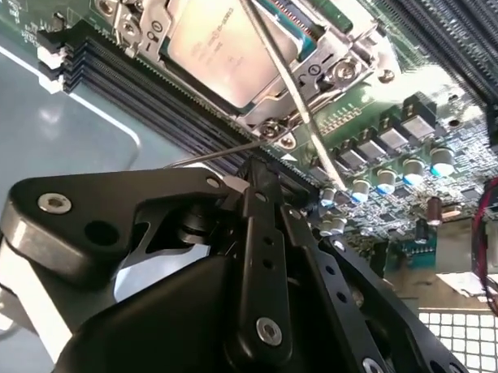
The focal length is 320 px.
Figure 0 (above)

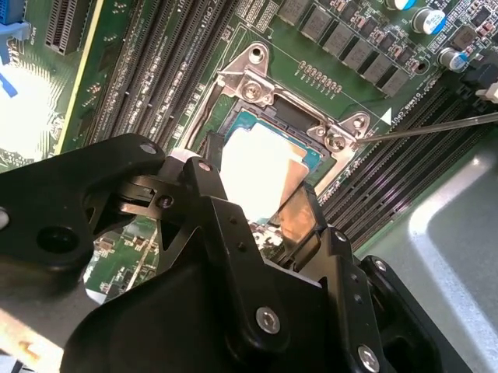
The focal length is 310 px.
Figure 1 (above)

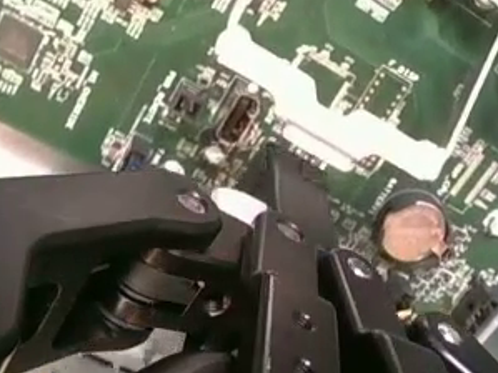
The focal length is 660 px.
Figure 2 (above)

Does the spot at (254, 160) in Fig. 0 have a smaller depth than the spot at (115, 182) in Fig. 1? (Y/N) N
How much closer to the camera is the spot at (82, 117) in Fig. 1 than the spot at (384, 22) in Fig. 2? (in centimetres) 5.7 cm
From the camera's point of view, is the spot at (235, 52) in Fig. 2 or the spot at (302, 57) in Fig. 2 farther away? the spot at (302, 57) in Fig. 2
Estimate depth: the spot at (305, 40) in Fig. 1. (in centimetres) ~12.2 cm
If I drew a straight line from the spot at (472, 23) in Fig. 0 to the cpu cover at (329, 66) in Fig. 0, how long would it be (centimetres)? ~4.0 cm
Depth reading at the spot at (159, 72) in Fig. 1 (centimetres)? ~12.7 cm
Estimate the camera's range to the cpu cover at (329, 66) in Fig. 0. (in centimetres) ~10.7 cm
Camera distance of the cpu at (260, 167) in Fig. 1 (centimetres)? ~14.6 cm
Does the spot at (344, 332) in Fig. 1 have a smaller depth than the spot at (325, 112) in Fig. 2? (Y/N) Y
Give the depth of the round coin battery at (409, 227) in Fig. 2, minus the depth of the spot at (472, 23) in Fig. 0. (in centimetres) 10.7 cm
